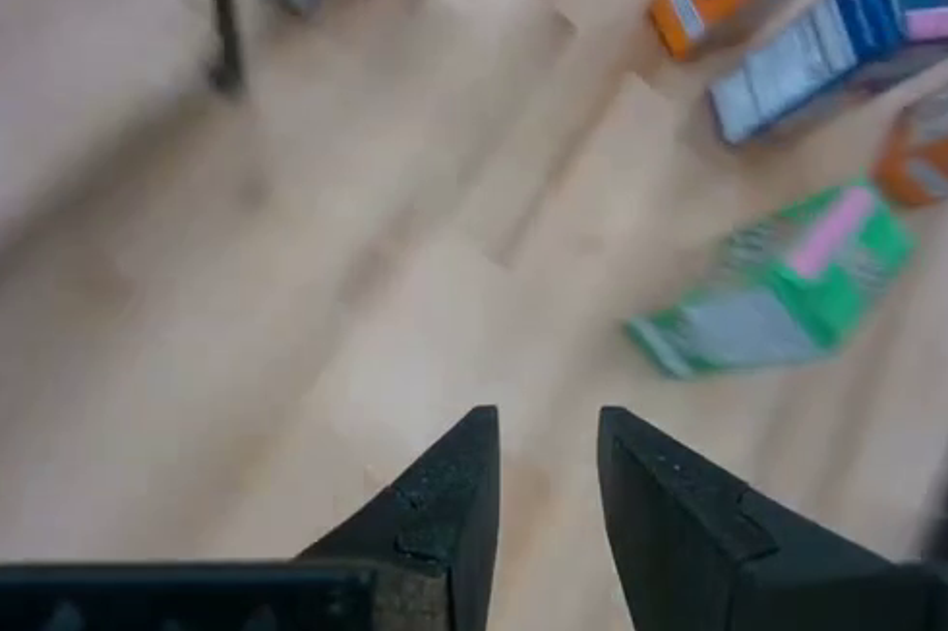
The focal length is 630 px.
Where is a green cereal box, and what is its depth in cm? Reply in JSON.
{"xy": [803, 270], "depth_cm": 24.2}
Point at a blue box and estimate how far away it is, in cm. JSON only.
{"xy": [902, 16], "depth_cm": 28.6}
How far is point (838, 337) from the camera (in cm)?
24.3
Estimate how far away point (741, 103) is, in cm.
37.4
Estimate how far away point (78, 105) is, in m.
0.24
